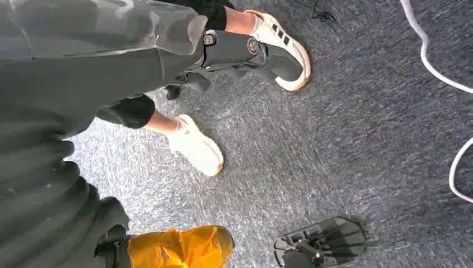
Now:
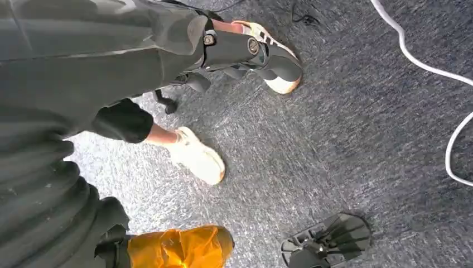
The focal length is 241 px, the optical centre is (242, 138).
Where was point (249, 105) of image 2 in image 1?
[254, 99]
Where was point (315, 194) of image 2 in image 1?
[313, 195]
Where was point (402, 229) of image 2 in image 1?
[398, 238]
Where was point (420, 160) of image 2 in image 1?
[423, 172]
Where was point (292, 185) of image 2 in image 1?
[291, 184]
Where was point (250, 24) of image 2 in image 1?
[263, 15]
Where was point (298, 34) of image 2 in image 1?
[311, 30]
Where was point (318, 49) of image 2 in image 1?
[331, 48]
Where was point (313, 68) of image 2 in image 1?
[324, 68]
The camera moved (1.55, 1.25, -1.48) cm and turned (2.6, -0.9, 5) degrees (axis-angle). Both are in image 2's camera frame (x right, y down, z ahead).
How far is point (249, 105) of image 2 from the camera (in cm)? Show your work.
In image 1: (254, 99)
Lens distortion: small
With the camera's turn undone = (254, 99) rotated by (-2.6, 0.9, -5) degrees = (255, 109)
Parallax in x = 255 - 249 = 6 px, too small to triangulate
Depth: about 71.8 cm
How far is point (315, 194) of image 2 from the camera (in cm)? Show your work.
In image 1: (313, 195)
Lens distortion: small
With the camera's turn undone = (313, 195) rotated by (-2.6, 0.9, -5) degrees = (323, 200)
Parallax in x = 323 - 315 = 8 px, too small to triangulate
Depth: about 60.3 cm
